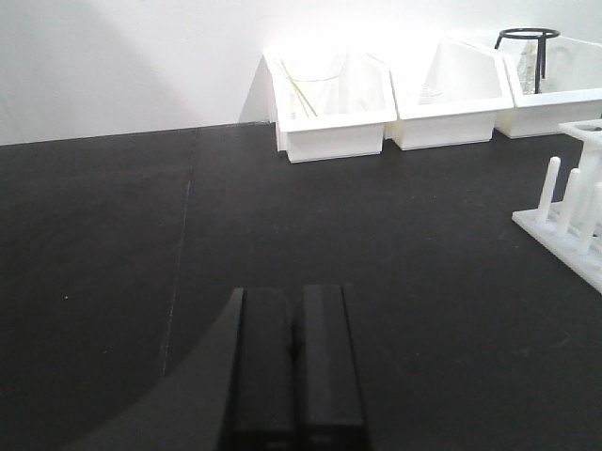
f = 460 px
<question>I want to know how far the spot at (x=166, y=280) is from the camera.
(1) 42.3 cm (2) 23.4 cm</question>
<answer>(1)</answer>
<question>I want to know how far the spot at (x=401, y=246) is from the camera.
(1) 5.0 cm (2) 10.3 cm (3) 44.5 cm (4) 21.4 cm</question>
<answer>(3)</answer>
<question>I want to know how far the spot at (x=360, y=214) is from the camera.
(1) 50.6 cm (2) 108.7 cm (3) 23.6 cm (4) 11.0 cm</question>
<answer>(1)</answer>
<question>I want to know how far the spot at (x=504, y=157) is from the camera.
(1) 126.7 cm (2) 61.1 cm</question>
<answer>(2)</answer>
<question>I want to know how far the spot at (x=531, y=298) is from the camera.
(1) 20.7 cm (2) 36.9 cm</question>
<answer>(2)</answer>
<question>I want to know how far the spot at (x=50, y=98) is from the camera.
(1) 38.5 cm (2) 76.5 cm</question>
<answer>(2)</answer>
